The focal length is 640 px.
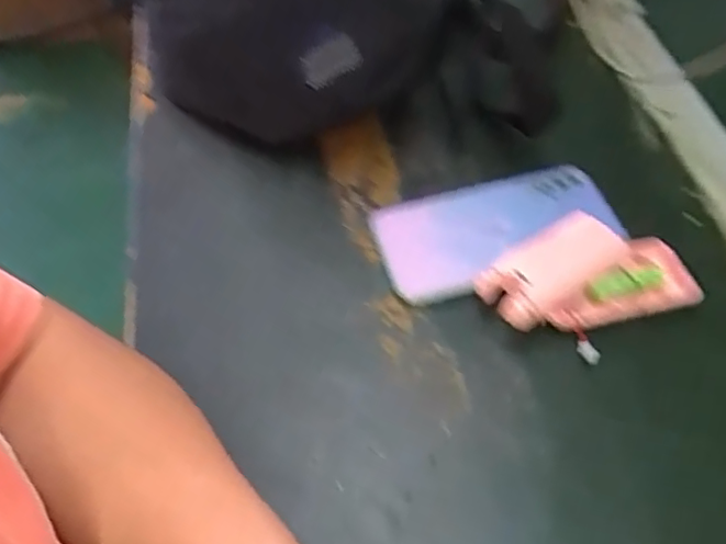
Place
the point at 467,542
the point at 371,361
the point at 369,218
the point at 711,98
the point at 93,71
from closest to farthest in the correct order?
the point at 467,542, the point at 371,361, the point at 369,218, the point at 711,98, the point at 93,71

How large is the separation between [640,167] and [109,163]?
59.20 inches

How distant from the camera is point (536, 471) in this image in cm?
33.8

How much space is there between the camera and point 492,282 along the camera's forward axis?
384 millimetres

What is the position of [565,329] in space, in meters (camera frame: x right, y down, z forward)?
(0.121, 0.035, 0.380)

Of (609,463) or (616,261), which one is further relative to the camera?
(616,261)

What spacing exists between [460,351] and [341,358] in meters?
0.074

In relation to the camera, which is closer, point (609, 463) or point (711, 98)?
point (609, 463)

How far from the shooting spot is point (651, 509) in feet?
1.076

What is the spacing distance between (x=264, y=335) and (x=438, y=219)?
0.138 meters

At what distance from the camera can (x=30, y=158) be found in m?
1.695

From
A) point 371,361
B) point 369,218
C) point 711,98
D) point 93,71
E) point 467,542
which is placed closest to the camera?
point 467,542

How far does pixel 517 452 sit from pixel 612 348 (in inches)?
3.39

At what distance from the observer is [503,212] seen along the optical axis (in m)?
0.431

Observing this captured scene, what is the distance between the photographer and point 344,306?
1.367 feet

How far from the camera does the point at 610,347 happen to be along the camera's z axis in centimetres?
37.1

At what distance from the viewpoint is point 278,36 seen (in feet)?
1.720

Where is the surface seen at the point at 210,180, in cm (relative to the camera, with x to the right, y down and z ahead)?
(-11.4, -6.8, 48.4)

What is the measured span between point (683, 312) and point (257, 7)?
40.1 centimetres

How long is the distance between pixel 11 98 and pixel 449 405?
1652 millimetres

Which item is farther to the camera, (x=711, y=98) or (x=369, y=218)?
(x=711, y=98)

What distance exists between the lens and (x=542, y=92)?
514 millimetres

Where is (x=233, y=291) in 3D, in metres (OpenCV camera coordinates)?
(-0.088, 0.013, 0.439)
